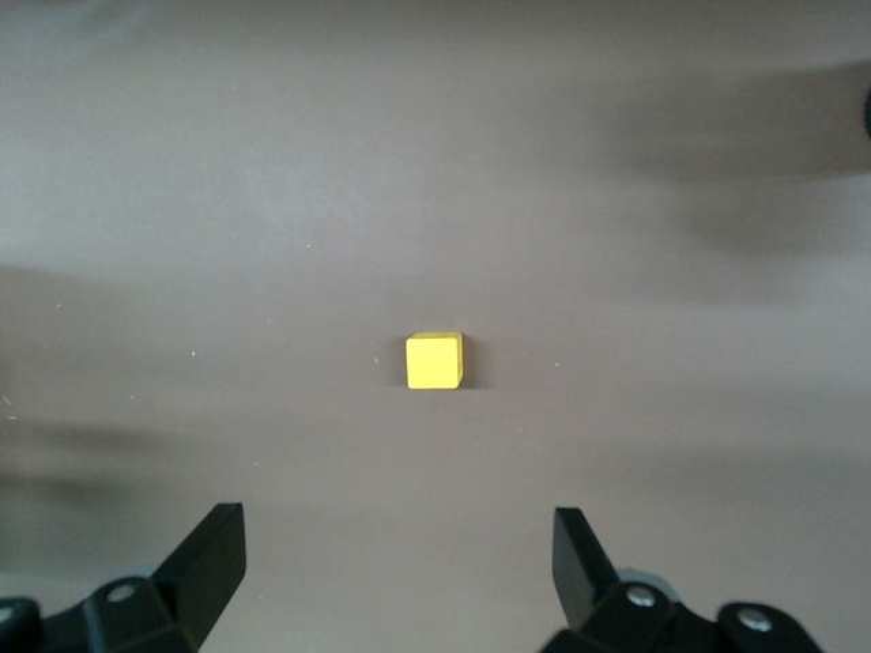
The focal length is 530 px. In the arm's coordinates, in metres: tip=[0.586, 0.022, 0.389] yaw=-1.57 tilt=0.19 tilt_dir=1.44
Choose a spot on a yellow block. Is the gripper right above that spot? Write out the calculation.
Yellow block: at (433, 354)
Where the gripper would land: (495, 350)
Offset right in the image ≈ -0.057 m
Offset up in the image ≈ 0.003 m
Image right, in the arm's axes = (cos(yaw), sin(yaw)) = (cos(-1.57), sin(-1.57)) = (0.001, -1.000)
Image up, in the arm's axes = (-sin(yaw), cos(yaw)) = (1.000, 0.001)
Move = offset right × image right + offset up × image up = -0.057 × (0.001, -1.000) + 0.003 × (1.000, 0.001) = (0.003, 0.057) m
Goal = tip + move = (0.586, 0.022) + (0.003, 0.057) = (0.589, 0.079) m
Length of the move = √(0.003² + 0.057²) = 0.057 m
Lined up (within 0.02 m)? 0.057 ≥ 0.02, so no
